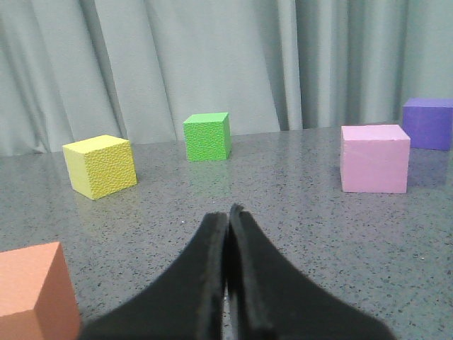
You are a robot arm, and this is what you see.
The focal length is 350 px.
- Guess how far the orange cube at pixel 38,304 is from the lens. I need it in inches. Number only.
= 6.4
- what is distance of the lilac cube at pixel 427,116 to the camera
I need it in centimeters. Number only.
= 47.5
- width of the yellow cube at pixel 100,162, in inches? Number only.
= 3.3
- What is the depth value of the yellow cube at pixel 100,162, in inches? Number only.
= 16.3
